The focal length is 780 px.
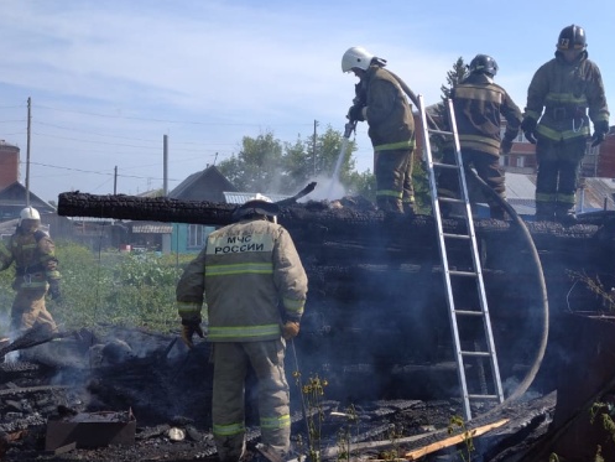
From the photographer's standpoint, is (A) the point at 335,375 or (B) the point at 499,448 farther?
(A) the point at 335,375

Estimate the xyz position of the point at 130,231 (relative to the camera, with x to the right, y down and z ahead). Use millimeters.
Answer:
(-10415, 34, 46913)

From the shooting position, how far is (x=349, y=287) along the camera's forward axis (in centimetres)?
831

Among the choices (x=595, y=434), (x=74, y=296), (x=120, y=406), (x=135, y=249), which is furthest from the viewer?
(x=135, y=249)

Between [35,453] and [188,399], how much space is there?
70.7 inches

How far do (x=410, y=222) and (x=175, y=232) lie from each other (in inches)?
1499

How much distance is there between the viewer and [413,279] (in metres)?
8.40

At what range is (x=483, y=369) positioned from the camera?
7.68 metres

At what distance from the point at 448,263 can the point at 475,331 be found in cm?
84

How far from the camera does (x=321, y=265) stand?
8194mm

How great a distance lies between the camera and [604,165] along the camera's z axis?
6956 cm

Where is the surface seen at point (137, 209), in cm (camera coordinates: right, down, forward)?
(-162, -20, 763)

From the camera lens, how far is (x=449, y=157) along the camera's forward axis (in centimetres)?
957

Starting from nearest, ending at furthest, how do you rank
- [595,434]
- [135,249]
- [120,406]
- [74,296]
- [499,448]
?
[595,434] → [499,448] → [120,406] → [74,296] → [135,249]

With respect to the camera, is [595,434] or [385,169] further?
[385,169]

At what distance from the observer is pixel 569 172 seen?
30.8 ft

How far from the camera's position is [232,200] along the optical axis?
1587 inches

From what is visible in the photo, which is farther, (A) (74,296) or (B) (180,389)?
(A) (74,296)

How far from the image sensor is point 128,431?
690 centimetres

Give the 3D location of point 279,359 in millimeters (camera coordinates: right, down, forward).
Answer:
(-222, 1009, 6095)

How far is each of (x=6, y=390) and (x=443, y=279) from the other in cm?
468

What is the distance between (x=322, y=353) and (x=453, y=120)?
308 cm

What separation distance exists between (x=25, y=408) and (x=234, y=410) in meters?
2.98
